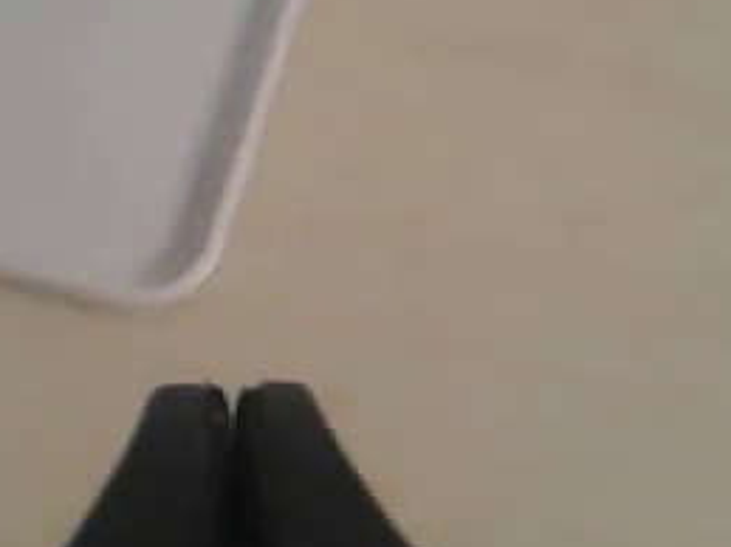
the point at x=534, y=356 z-depth ... 52.8 cm
viewer distance to the point at x=532, y=503 ... 50.9 cm
distance camera to the point at x=523, y=370 ... 52.6 cm
distance the point at x=523, y=370 to the point at x=218, y=300 ... 11.5 cm
range to the point at x=117, y=105 ... 56.4 cm
